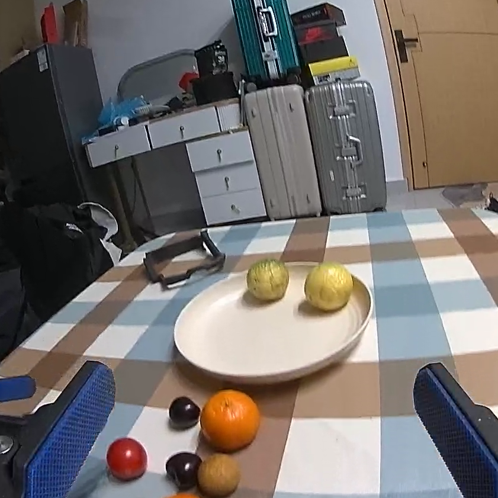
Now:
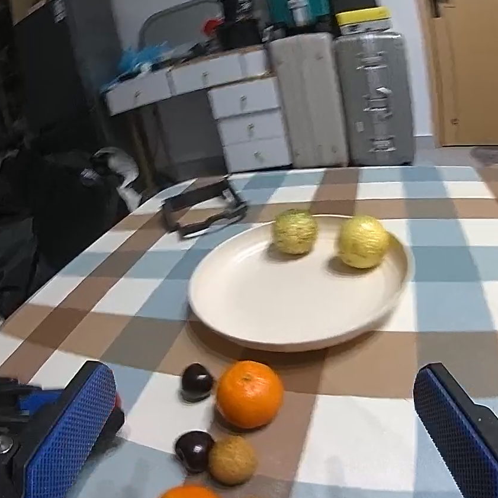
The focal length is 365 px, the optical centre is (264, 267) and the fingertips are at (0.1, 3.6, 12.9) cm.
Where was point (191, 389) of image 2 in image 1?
[179, 419]
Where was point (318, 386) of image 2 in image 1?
[292, 412]
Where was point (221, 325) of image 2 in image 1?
[204, 362]
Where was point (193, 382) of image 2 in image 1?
[180, 412]
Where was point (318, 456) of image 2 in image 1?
[295, 469]
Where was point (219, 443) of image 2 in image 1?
[206, 461]
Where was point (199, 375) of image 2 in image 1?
[186, 406]
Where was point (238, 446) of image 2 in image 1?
[223, 461]
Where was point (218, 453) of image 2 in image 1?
[206, 468]
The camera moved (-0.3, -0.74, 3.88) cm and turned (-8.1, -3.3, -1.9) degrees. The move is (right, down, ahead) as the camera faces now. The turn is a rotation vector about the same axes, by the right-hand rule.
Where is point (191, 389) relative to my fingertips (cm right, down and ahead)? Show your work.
Match in image 1: (179, 419)
Lens distortion: too large to triangulate
Depth by eye: about 24.5 cm
Right of the camera: about -5.2 cm
Down from the camera: about 8.7 cm
From the fingertips = (right, down, depth) - fingertips = (-5.2, 8.7, 24.5) - (0.1, 3.6, 12.9) = (-5.3, 5.1, 11.6) cm
Between the fingers? no
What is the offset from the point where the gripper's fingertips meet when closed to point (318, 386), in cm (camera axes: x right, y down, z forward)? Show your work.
Match in image 1: (292, 412)
Lens distortion: too large to triangulate
Depth by eye: about 24.3 cm
Right of the camera: about 3.8 cm
Down from the camera: about 8.4 cm
From the fingertips = (right, down, depth) - fingertips = (3.8, 8.4, 24.3) - (0.1, 3.6, 12.9) = (3.7, 4.8, 11.4) cm
Between the fingers? no
